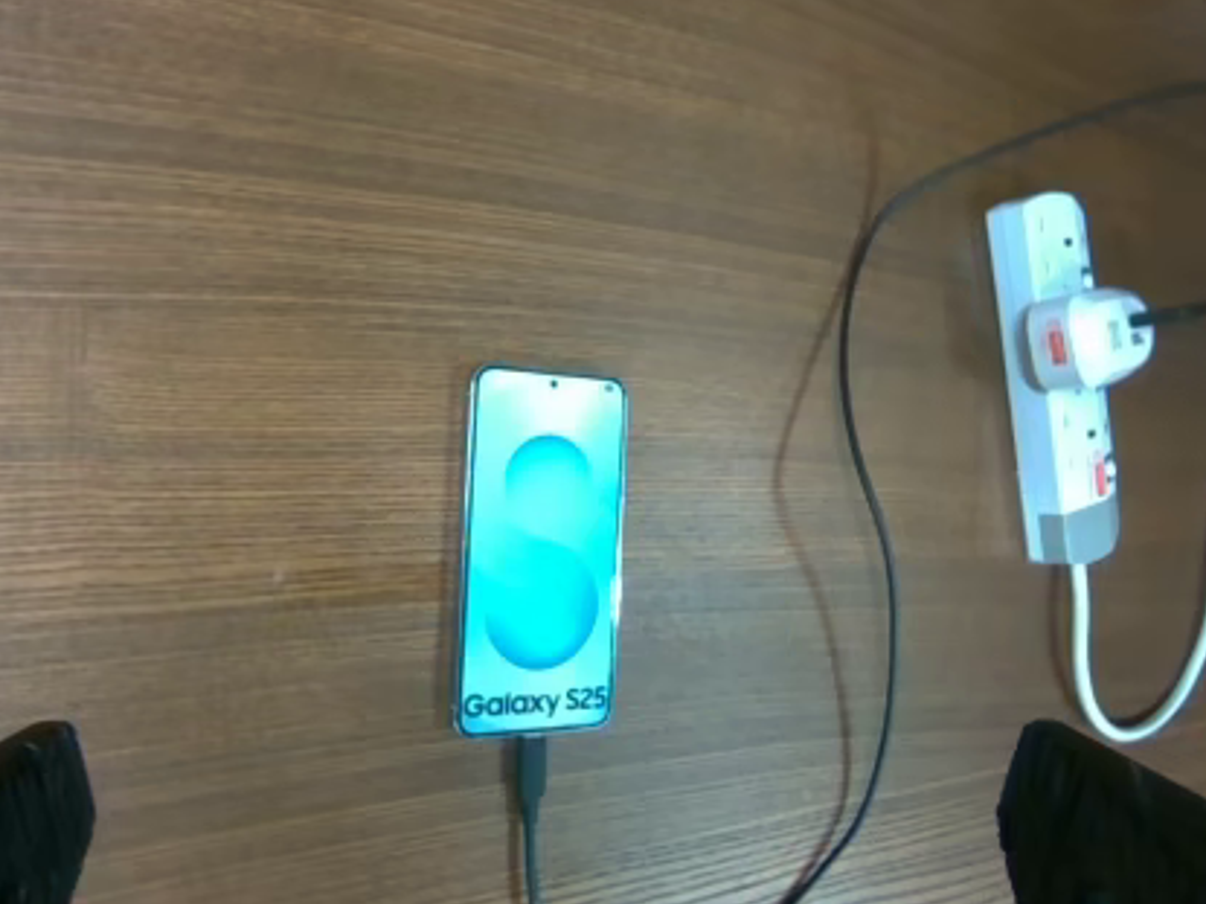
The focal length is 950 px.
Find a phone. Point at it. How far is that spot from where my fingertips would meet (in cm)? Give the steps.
Where the fingertips would meet: pixel (544, 771), depth ≈ 9.5 cm
Phone: pixel (547, 420), depth ≈ 38.3 cm
Ahead = object depth - fingertip depth = 38.3 - 9.5 = 28.8 cm
Right of the fingertips ≈ -0.2 cm
Down from the fingertips ≈ -4.1 cm
Distance = sqrt(ahead^2 + right^2 + down^2) = sqrt(28.8^2 + (-0.2)^2 + (-4.1)^2) = 29.1 cm
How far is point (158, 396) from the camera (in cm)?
32.3
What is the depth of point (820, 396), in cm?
46.6
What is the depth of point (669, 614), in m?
0.421
